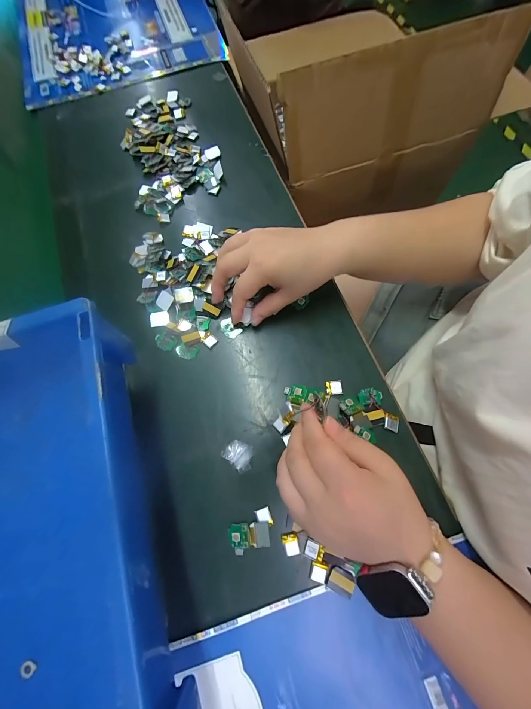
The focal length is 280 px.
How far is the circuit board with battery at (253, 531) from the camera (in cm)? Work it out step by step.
Opposite edges: (229, 540), (273, 524)
True span ≈ 4.4 cm
Span in the image = √((273 - 229)² + (540 - 524)²) = 47 px
Distance = focal length × true span / span in the image = 280 × 4.4 / 47 = 26.2 cm
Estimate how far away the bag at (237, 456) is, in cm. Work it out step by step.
Opposite edges: (225, 446), (250, 469)
True span ≈ 3.4 cm
Span in the image = √((250 - 225)² + (469 - 446)²) = 34 px
Distance = focal length × true span / span in the image = 280 × 3.4 / 34 = 28.0 cm
